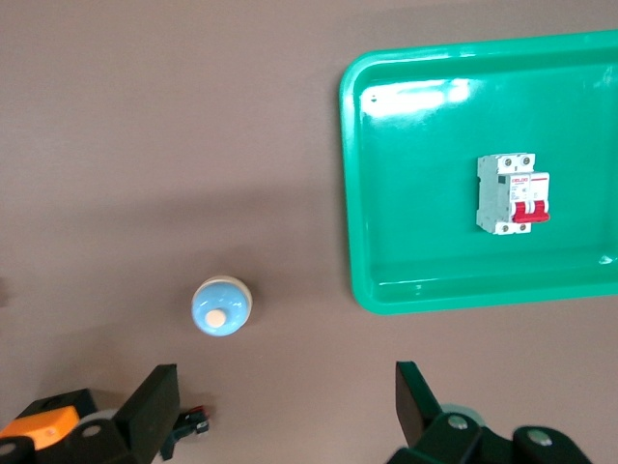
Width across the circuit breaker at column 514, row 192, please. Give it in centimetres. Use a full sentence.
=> The circuit breaker at column 514, row 192 is roughly 6.4 centimetres across.
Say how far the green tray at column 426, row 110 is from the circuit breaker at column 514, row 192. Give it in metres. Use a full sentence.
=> Measured point to point, the green tray at column 426, row 110 and the circuit breaker at column 514, row 192 are 0.120 metres apart.
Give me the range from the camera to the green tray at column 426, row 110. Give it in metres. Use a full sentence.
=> The z-distance from the camera to the green tray at column 426, row 110 is 0.382 metres.
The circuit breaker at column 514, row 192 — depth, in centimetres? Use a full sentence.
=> Looking through the camera, the circuit breaker at column 514, row 192 is about 33.5 centimetres away.
